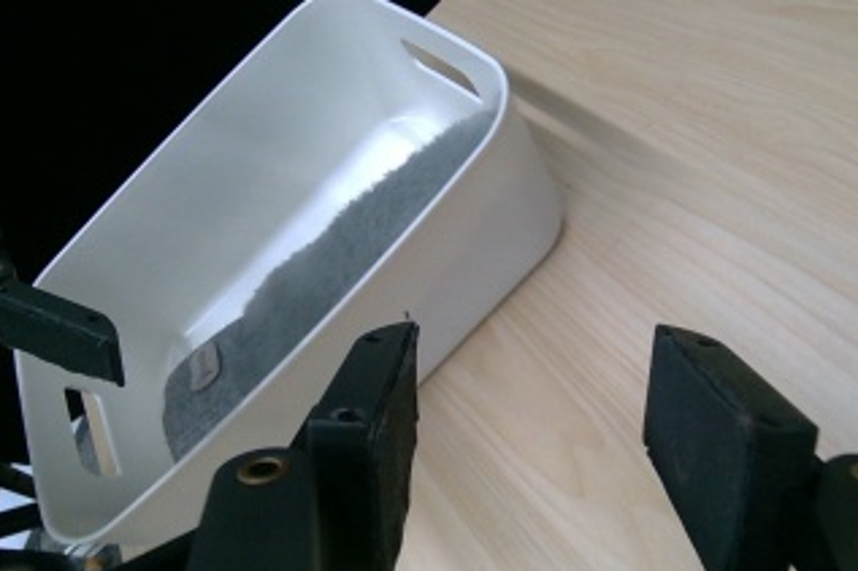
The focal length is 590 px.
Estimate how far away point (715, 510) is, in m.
0.077
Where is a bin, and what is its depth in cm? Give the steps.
Location: (469, 204)
Edge pixels: (43, 509), (493, 60)
Size in the image = sqrt((493 - 43)**2 + (509 - 60)**2) = 636 px
True size ~ 26.7 cm
Distance from the camera = focal length * true size / size in the image = 590 * 26.7 / 636 = 24.8 cm
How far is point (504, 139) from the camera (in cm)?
23.4
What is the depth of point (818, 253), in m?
0.250
